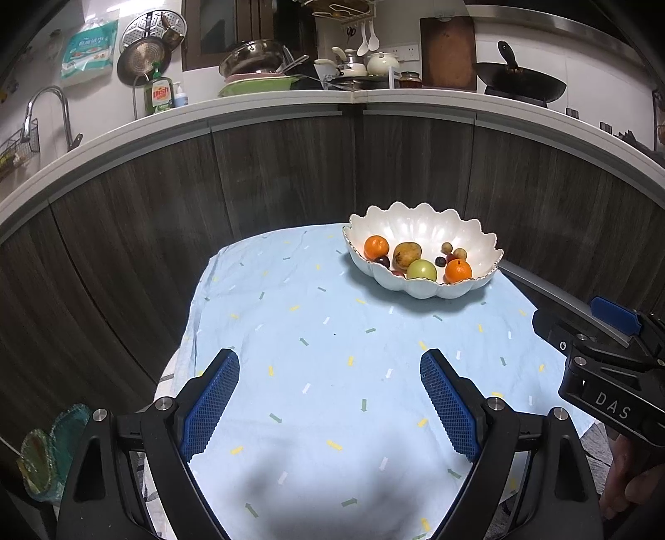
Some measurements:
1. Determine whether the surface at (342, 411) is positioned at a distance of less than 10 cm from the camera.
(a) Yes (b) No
b
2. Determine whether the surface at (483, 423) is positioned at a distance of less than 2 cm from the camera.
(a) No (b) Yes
a
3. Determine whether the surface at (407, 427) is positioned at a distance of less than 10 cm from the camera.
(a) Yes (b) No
b
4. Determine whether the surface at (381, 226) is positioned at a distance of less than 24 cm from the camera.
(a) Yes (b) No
b
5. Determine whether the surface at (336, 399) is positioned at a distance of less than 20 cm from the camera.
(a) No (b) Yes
a
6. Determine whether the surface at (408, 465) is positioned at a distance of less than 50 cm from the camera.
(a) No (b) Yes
b
